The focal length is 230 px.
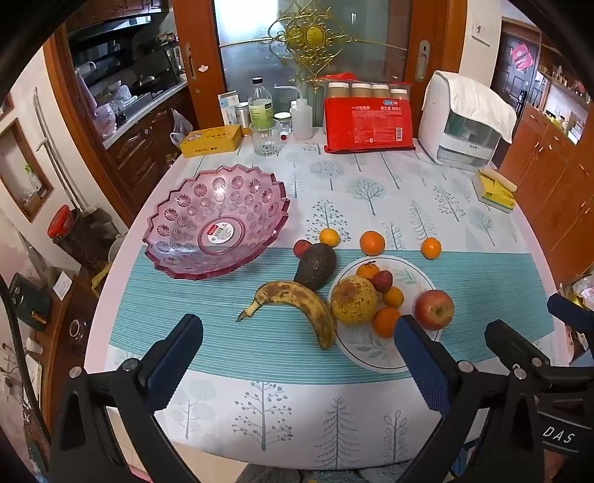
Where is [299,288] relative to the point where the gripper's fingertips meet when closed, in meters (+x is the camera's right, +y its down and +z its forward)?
(0.005, 0.016, 0.189)

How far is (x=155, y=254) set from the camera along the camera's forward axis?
34.3cm

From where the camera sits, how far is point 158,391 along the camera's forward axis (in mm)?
62

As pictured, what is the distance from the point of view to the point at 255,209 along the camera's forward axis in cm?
44.6

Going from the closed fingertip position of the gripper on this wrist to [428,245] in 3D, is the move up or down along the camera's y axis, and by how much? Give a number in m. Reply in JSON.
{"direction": "up", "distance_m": 0.048}

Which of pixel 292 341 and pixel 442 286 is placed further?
pixel 442 286

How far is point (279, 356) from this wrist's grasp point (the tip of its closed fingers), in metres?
0.212

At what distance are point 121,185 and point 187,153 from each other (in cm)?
78.1

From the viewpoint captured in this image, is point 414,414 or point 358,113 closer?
point 414,414

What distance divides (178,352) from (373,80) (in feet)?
2.814

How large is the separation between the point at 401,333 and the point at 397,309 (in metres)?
0.268

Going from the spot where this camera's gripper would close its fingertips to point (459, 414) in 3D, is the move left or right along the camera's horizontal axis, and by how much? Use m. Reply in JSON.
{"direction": "right", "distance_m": 0.049}

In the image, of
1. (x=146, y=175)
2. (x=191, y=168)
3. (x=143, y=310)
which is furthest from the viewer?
(x=146, y=175)

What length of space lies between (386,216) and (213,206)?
37.3 cm

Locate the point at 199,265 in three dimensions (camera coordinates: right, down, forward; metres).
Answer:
(-0.165, 0.023, 0.367)

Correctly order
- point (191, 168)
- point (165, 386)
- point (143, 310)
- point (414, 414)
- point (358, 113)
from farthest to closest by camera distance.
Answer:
point (191, 168) → point (358, 113) → point (143, 310) → point (414, 414) → point (165, 386)

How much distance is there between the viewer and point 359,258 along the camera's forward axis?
0.398 m

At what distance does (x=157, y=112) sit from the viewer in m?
1.262

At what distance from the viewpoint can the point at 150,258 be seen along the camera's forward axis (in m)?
0.326

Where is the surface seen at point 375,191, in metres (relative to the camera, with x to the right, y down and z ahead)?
(0.187, -0.141, 0.500)

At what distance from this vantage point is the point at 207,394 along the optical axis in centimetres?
27.1

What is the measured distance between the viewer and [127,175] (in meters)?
1.112

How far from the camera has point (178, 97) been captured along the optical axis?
147.8cm

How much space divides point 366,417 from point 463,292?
0.938ft

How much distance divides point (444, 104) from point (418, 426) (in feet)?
2.363

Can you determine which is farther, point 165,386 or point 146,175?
point 146,175

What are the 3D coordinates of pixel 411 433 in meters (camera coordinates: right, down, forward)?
(0.168, 0.263, 0.222)
